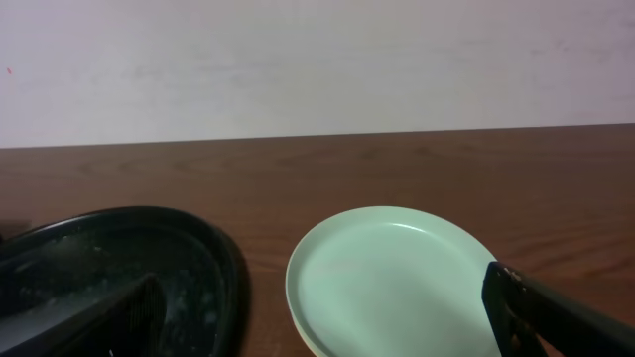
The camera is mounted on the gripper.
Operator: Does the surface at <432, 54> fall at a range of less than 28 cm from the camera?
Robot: no
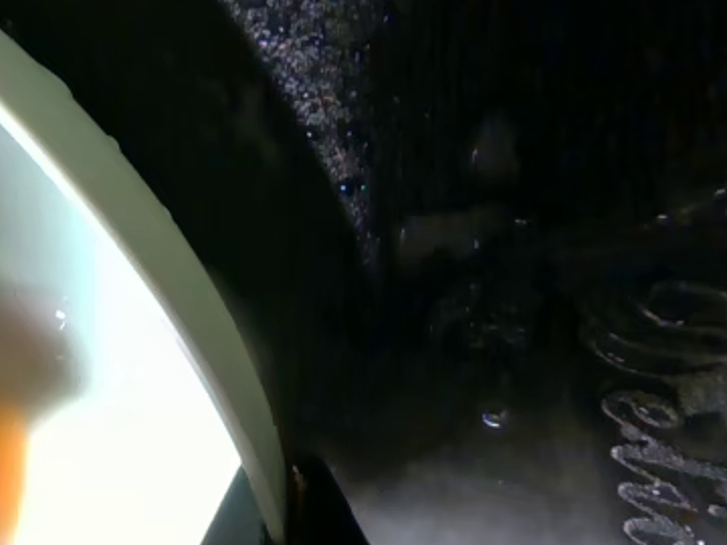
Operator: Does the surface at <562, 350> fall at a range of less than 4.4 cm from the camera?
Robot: no
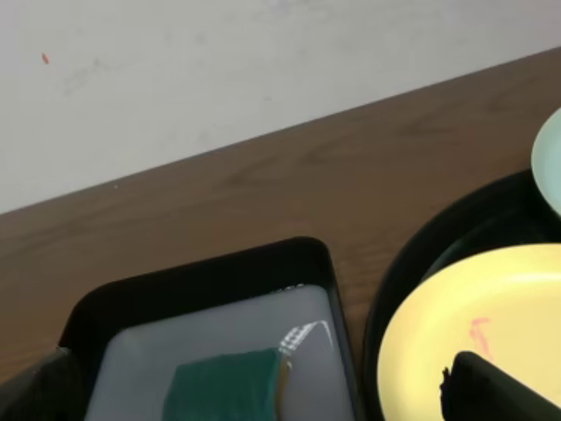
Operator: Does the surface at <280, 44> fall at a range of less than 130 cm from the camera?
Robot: yes
